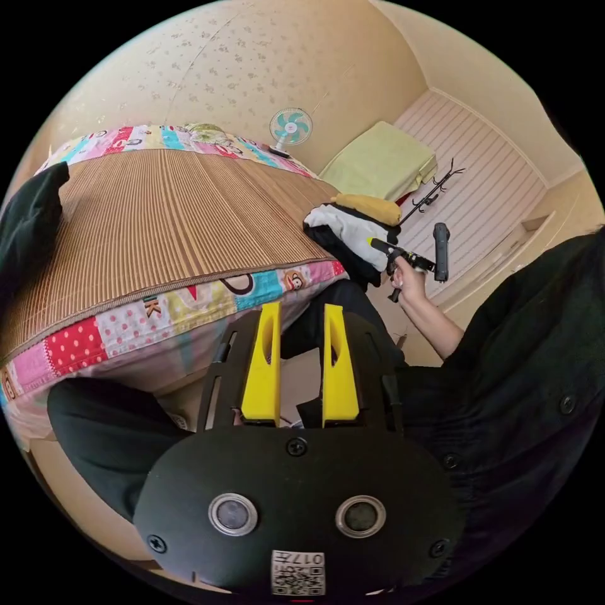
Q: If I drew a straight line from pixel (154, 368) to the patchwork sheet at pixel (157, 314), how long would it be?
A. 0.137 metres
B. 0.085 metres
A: A.
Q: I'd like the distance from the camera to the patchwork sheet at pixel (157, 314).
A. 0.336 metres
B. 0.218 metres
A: B.
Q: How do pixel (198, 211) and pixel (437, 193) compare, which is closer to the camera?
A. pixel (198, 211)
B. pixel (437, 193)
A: A.
